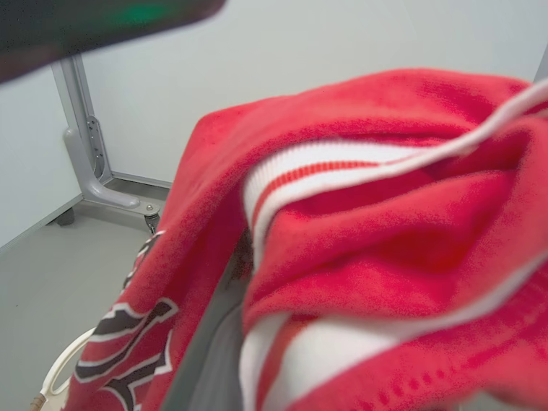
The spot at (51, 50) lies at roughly 86 mm from the camera.
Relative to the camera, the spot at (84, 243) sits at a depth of 853 mm.
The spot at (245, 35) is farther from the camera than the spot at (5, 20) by 630 mm.
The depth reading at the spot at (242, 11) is 682 mm.
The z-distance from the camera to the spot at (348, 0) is 626 mm.
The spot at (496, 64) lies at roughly 614 mm from the camera.
